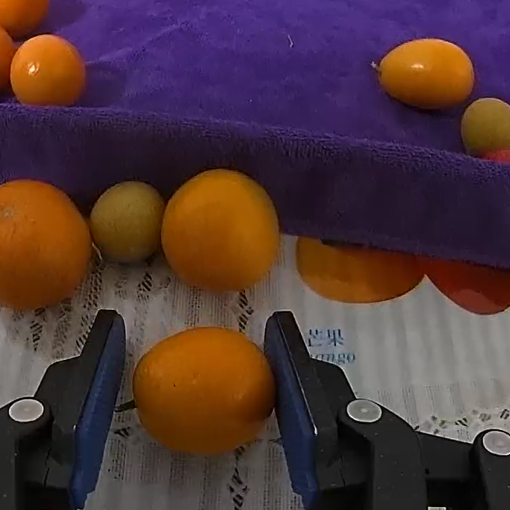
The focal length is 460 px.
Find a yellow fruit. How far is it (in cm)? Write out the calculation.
Pixel: (221, 235)
Edges: (220, 169), (220, 291)
Size in pixels = 291 - 169 = 122 px
True size ~ 3.3 cm
Depth = focal length * true size / size in pixels = 460 * 3.3 / 122 = 12.4 cm
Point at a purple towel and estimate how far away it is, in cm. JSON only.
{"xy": [229, 43], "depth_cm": 21.2}
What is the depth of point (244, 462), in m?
0.105
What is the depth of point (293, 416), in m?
0.080
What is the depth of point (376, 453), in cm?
6.4
